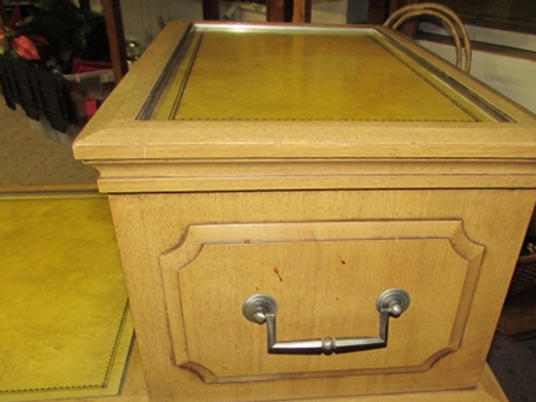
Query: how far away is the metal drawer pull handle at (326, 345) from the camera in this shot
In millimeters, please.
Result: 512 mm
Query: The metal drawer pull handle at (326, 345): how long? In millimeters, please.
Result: 118 mm
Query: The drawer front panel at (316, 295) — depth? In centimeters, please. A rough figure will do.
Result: 52 cm
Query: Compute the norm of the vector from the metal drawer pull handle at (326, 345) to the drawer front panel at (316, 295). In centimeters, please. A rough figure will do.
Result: 4 cm
